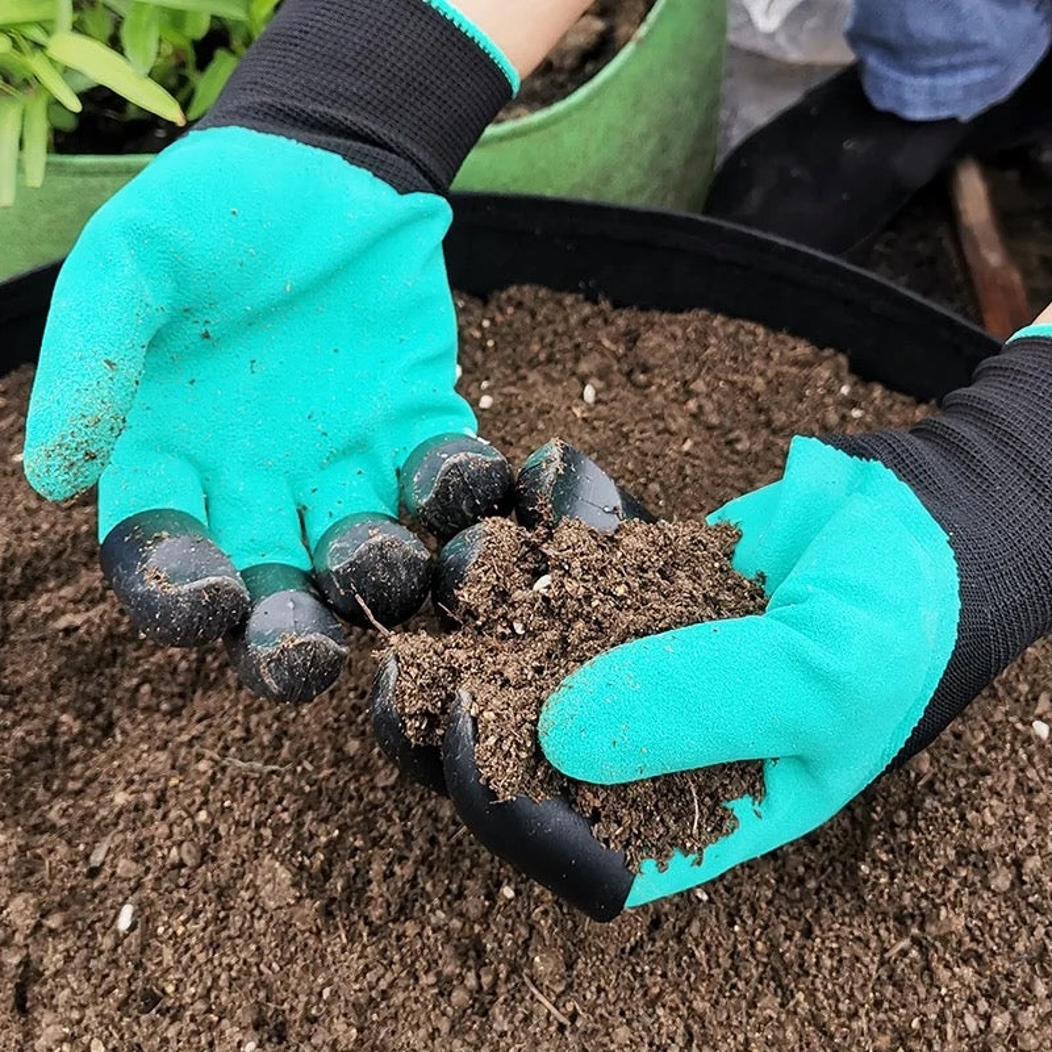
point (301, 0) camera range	19.6 inches.
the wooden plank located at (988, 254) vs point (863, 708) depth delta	11.9 inches.
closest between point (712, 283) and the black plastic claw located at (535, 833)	The black plastic claw located at (535, 833).
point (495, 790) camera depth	15.3 inches.
